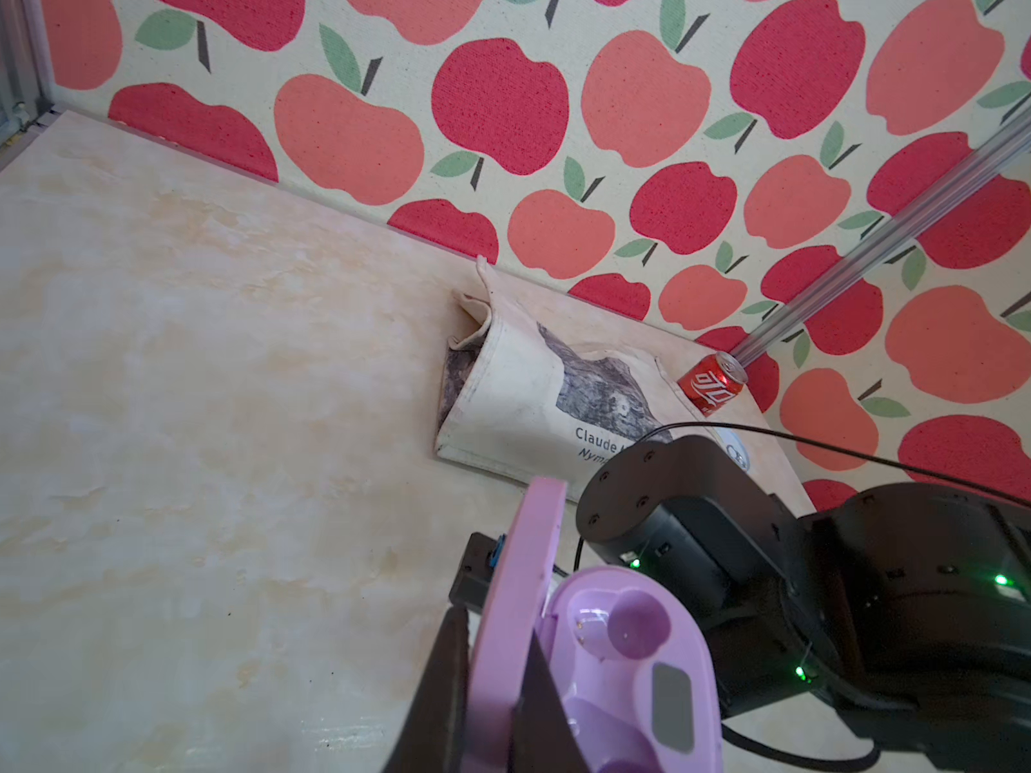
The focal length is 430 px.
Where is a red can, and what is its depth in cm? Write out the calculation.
Location: (711, 384)
Edge pixels: (692, 401), (736, 361)
Size in pixels = √((736 − 692)² + (401 − 361)²) = 59 px
Physical size ≈ 8.0 cm
Depth = focal length × physical size ÷ size in pixels = 430 × 8.0 ÷ 59 = 58.3 cm
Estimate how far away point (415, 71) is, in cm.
52.3
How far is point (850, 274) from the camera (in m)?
0.81
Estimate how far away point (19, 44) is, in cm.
43.3
